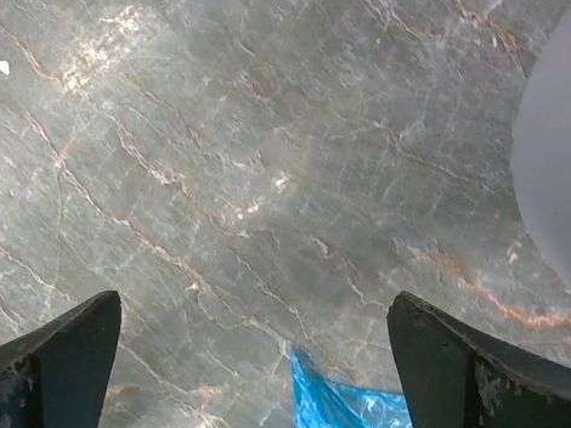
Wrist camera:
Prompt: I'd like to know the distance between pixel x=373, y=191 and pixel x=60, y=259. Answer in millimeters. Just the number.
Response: 189

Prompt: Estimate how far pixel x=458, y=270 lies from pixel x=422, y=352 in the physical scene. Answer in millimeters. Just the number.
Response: 146

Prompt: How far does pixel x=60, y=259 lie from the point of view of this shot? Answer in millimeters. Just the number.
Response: 281

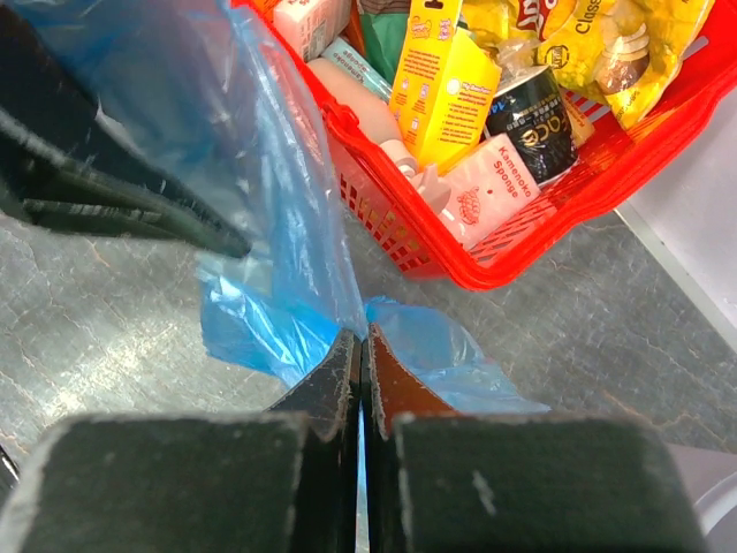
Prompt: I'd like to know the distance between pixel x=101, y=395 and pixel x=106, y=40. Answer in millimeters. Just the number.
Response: 420

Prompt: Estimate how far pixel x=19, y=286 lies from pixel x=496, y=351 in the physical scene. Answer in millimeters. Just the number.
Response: 526

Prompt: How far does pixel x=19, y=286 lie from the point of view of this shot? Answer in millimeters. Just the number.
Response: 474

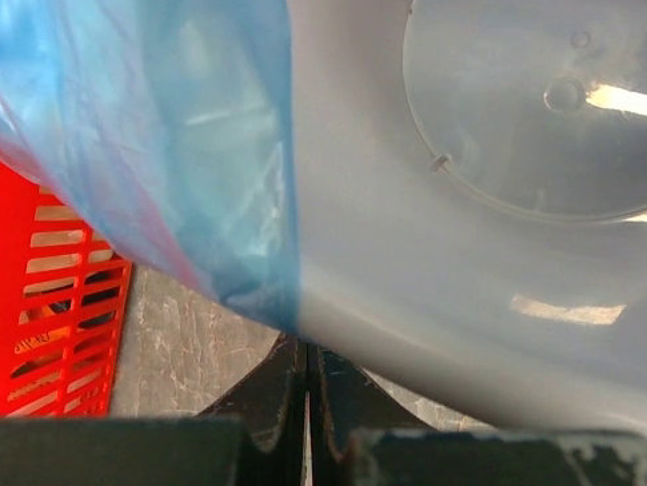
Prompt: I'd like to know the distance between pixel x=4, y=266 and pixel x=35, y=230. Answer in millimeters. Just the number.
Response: 25

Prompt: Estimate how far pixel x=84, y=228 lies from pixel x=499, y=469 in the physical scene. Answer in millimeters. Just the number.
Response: 328

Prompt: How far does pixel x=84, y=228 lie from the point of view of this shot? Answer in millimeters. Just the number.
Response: 319

